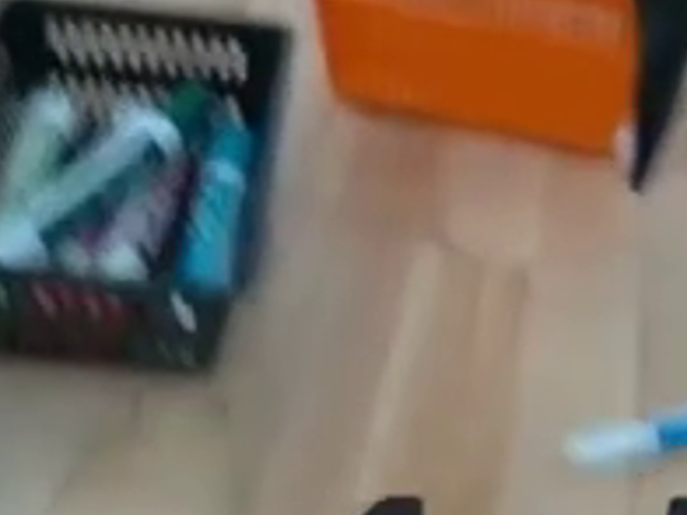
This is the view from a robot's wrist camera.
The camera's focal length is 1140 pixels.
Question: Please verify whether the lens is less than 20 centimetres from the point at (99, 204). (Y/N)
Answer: N

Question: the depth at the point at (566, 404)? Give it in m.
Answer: about 0.385 metres

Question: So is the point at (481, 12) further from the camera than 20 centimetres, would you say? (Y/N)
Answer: Y

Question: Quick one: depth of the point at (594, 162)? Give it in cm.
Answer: about 49.6 centimetres

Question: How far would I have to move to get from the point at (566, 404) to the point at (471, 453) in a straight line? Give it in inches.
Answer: about 1.7 inches

